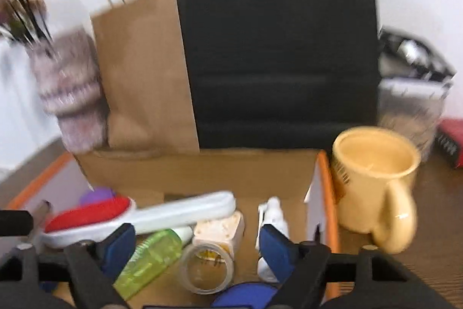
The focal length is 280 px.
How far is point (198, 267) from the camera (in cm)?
26.5
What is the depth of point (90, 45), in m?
0.50
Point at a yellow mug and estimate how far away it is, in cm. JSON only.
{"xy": [376, 163], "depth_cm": 28.0}
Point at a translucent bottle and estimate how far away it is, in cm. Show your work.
Position in the image: (160, 250)
Endpoints: (140, 243), (163, 271)
Apparent span = sqrt((163 - 140)^2 + (271 - 243)^2) = 36 px
Real span: about 3.5 cm
Depth = focal length * real span / apparent span = 280 * 3.5 / 36 = 27.2 cm
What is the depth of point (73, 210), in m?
0.32
